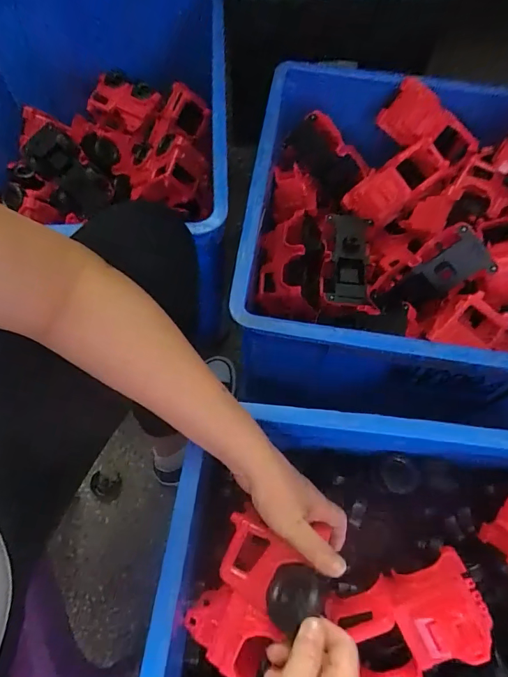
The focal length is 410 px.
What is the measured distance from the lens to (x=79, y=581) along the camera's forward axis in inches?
25.26

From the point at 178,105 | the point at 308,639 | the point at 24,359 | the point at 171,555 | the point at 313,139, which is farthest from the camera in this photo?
the point at 178,105

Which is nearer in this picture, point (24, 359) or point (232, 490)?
point (232, 490)

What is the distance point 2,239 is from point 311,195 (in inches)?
22.55

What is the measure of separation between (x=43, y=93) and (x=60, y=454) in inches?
34.36

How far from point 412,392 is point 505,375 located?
0.118 m

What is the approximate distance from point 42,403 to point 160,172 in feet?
1.520

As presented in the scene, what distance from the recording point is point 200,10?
0.762 metres

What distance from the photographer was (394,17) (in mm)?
830

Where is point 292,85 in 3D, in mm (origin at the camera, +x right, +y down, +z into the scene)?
(64, -412, 680)

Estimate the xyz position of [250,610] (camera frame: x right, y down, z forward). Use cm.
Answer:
(-0.3, 23.6, 34.9)

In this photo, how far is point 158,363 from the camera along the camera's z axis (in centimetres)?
32.4

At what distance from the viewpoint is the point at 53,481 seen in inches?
21.08

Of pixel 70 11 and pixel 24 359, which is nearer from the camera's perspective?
pixel 24 359

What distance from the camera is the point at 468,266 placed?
0.521 metres

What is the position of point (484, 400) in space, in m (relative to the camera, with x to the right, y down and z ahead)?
(0.314, 0.084, 0.549)

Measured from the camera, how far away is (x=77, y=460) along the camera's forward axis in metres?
0.543

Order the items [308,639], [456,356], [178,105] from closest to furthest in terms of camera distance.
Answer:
[308,639] → [456,356] → [178,105]

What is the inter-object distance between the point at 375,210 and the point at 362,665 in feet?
1.915

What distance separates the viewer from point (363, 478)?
1.493 ft

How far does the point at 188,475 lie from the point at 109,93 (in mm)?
861

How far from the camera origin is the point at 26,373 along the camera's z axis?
51.8cm

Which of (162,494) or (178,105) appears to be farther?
(178,105)
